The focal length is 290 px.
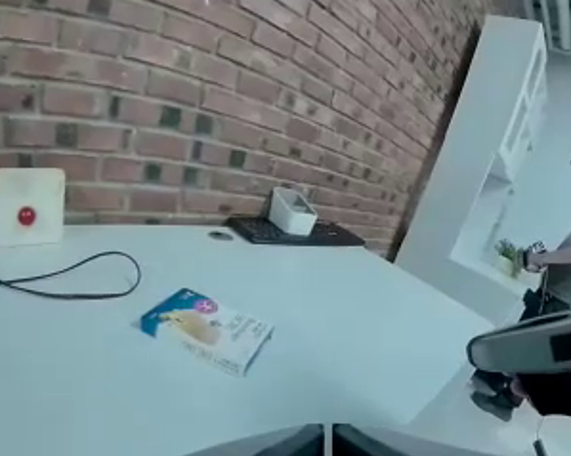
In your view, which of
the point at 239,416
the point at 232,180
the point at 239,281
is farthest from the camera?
the point at 232,180

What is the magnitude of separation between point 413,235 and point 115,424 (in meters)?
1.358

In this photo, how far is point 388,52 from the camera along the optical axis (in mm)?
894

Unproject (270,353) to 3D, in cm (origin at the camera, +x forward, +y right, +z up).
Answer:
(32.3, -2.1, -14.9)

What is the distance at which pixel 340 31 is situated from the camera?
2.483 feet

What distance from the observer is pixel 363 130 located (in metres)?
0.970

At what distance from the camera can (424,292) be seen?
0.675 meters

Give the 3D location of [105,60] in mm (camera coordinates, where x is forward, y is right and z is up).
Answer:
(475, -328, 315)

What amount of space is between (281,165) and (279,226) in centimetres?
17.4

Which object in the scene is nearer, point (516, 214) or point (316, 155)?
point (316, 155)

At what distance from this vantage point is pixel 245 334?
12.43 inches

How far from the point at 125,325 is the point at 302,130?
68.1 cm

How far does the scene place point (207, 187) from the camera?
2.309 ft

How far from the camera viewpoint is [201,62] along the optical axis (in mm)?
586

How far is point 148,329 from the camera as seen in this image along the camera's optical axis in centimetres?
29.8

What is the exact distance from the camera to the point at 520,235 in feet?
5.652

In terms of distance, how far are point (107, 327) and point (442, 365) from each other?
1.533 ft

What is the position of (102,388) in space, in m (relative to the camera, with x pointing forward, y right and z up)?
(0.216, -0.170, -0.136)

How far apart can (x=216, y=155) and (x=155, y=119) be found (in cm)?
16.3

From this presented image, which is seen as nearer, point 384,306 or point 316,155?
point 384,306

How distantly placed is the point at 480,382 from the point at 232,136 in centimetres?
190.6

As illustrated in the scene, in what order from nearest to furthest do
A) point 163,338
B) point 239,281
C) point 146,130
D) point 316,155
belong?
point 163,338, point 239,281, point 146,130, point 316,155
